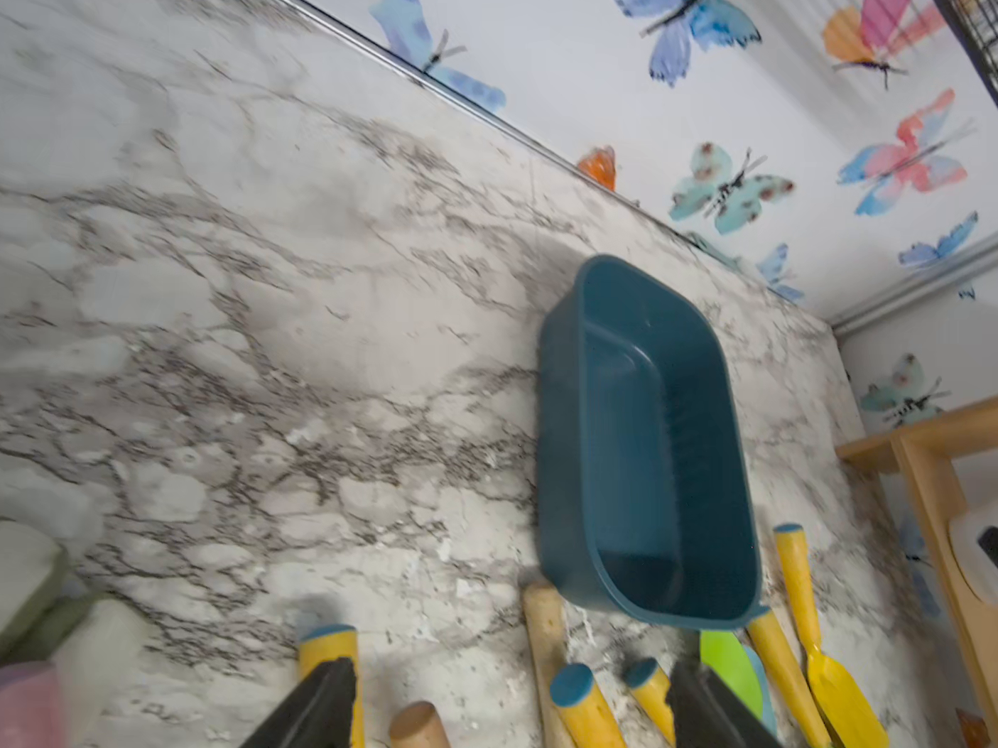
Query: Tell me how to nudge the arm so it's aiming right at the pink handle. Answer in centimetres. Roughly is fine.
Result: Pointing the fingers straight at the pink handle calls for a shift of 16 cm to the left and 6 cm down.
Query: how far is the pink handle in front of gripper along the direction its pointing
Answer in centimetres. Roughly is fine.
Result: Along the tool axis, the pink handle sits beyond the tool tip by 3 cm.
